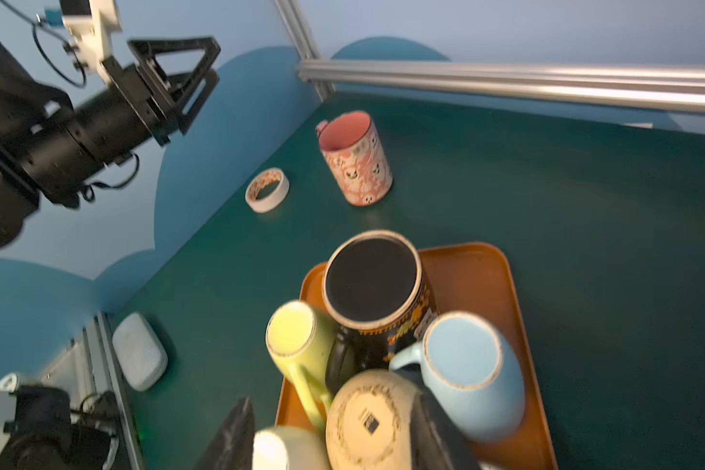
Query: If the gripper needs to reach the blue mug at (463, 354), does it go left or right from the camera's viewpoint?
Result: right
Query: If the blue mug at (463, 354) were exchanged with the pink ghost mug at (350, 145), would the blue mug at (463, 354) have to travel rightward in the camera's view?
Result: no
Query: Which of the pink ghost mug at (350, 145) or the blue mug at (463, 354) could the wrist camera touch with a shorter straight move?
Result: the blue mug
